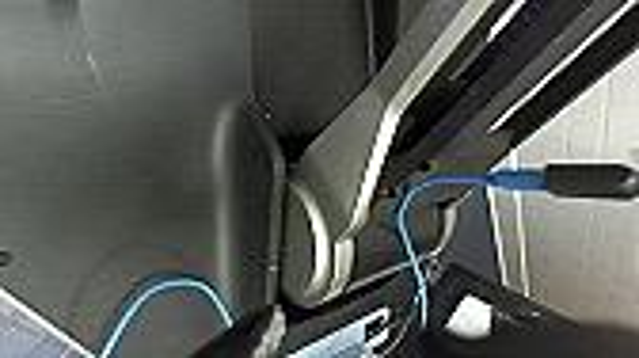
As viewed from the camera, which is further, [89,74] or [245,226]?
[245,226]

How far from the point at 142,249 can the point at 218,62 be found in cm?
16.1

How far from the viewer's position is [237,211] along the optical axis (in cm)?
30.4

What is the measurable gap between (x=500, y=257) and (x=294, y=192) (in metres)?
1.769

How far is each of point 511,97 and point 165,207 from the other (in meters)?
0.254

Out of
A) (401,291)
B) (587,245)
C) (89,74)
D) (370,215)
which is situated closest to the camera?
(89,74)

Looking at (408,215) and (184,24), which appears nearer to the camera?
(184,24)

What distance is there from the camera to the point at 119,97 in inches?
9.45

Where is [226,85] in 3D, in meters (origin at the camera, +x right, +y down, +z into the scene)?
(-0.074, -0.086, 0.285)

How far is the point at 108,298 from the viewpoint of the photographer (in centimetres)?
26.0

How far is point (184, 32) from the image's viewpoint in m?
0.256

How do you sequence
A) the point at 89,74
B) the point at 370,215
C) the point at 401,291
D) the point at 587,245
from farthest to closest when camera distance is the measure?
1. the point at 587,245
2. the point at 401,291
3. the point at 370,215
4. the point at 89,74

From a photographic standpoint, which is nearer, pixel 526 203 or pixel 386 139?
pixel 386 139

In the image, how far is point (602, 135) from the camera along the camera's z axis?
0.960m

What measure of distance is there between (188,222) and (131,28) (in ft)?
0.493

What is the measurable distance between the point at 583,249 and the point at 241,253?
1.498 metres

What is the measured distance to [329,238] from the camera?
27.2 cm

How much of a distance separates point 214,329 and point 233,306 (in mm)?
27

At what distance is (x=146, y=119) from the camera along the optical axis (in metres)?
0.254

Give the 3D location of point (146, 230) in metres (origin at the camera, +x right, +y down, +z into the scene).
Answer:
(-0.133, 0.033, 0.269)

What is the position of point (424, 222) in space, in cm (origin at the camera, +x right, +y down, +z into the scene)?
(10.6, 3.3, 33.2)

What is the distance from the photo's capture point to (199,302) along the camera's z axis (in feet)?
1.006

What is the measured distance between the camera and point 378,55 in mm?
420
